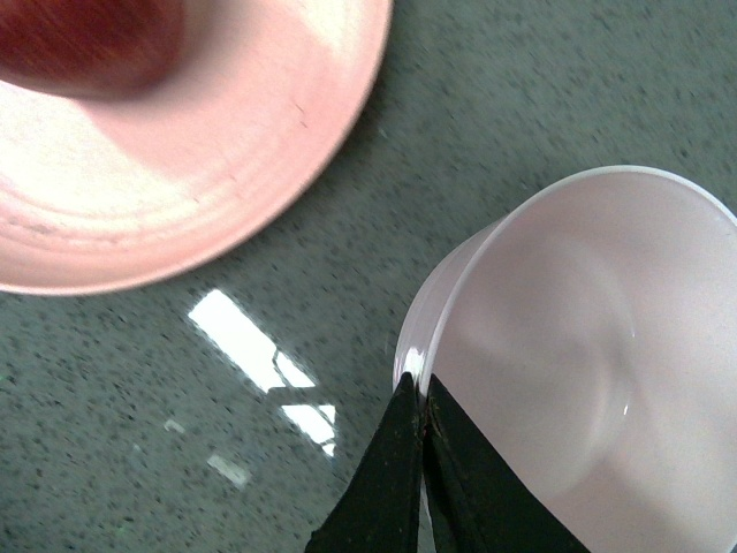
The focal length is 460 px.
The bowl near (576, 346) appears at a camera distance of 6.5 inches.
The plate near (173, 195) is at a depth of 7.1 inches.
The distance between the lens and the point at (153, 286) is 7.2 inches.
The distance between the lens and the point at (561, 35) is 7.6 inches.
